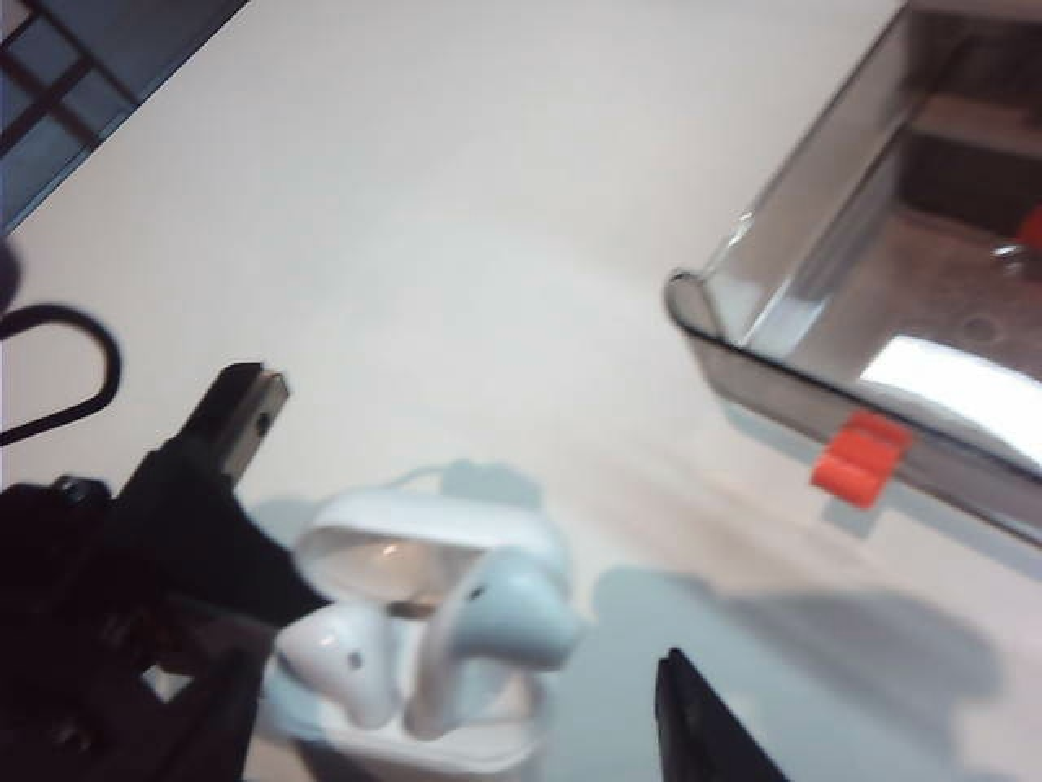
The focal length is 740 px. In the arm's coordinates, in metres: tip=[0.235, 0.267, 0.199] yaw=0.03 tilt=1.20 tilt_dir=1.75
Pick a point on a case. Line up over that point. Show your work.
Case: at (409, 717)
Going straight down, the gripper lands at: (473, 684)
Error right in the image ≈ -0.011 m
Error up in the image ≈ -0.003 m
Image right, in the arm's axes = (cos(yaw), sin(yaw)) = (cos(0.03), sin(0.03)) = (1.000, 0.030)
Image up, in the arm's axes = (-sin(yaw), cos(yaw)) = (-0.030, 1.000)
Move = error right * image right + error up * image up = -0.011 * (1.000, 0.030) + (-0.003) * (-0.030, 1.000) = (-0.011, -0.003) m
Goal = tip + move = (0.235, 0.267) + (-0.011, -0.003) = (0.224, 0.264) m
Distance to move = sqrt((-0.011)^2 + (-0.003)^2) = 0.011 m
Lined up before the move (within 0.02 m)? 0.011 < 0.02, so yes
